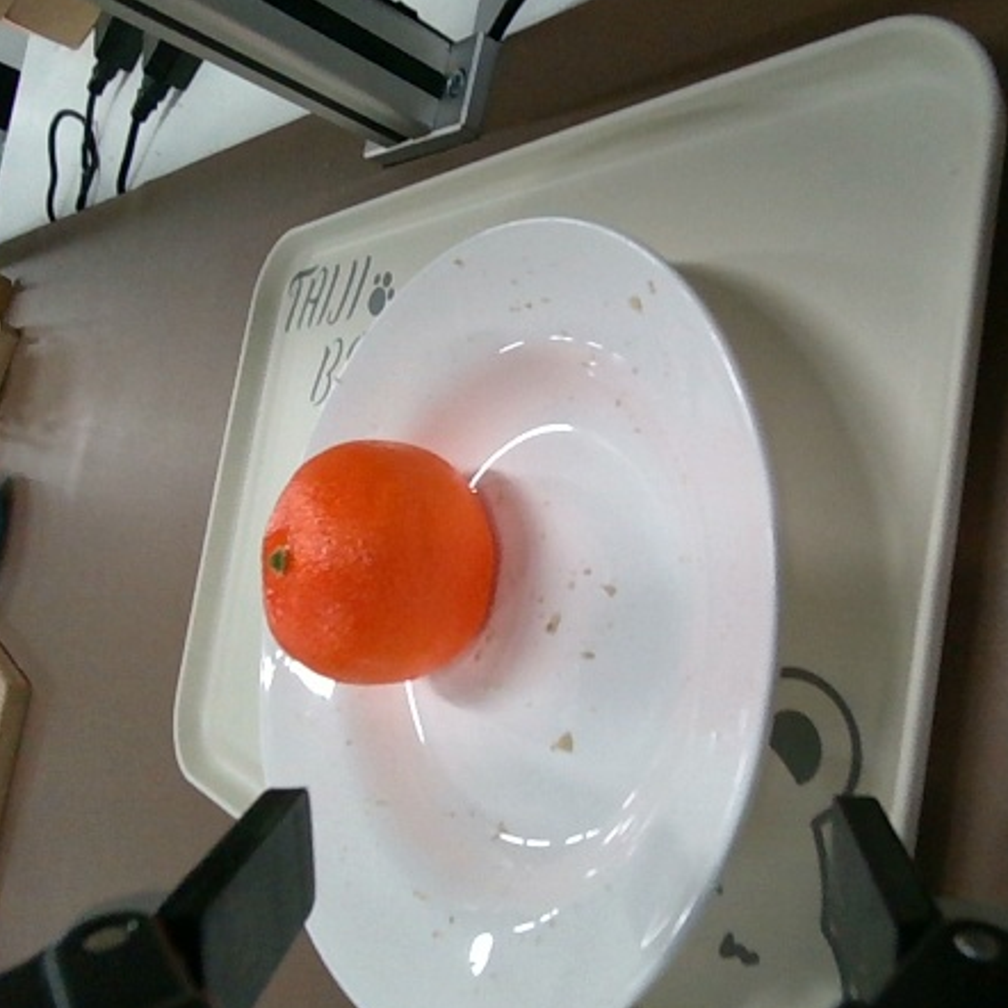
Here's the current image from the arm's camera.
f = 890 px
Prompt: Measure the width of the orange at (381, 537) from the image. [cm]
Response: 6.8

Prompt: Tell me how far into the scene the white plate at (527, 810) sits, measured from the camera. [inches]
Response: 10.0

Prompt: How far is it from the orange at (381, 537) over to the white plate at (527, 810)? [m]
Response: 0.089

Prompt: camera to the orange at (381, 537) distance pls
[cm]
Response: 24.8

